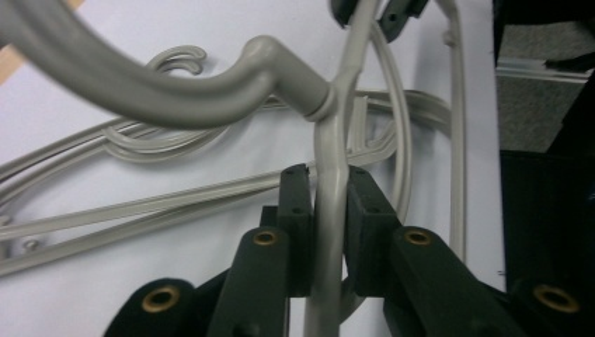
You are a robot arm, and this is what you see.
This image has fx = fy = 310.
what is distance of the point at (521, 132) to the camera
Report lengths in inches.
Roughly 35.4 in.

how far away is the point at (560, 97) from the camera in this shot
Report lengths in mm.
Maybe 944 mm.

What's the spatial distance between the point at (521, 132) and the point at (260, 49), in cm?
My estimate is 106.8 cm.

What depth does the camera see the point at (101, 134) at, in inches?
10.1 in.

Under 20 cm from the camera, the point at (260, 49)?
Yes

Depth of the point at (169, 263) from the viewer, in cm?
Its depth is about 21.5 cm.

